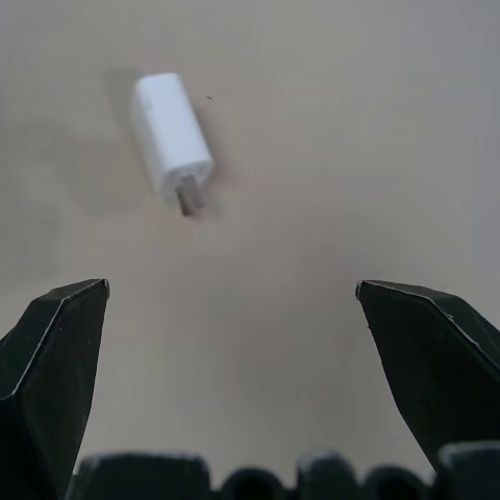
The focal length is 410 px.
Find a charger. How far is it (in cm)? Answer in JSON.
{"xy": [172, 136], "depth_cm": 17.2}
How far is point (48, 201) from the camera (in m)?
0.19
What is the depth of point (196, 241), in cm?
19.4
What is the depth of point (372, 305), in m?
0.10
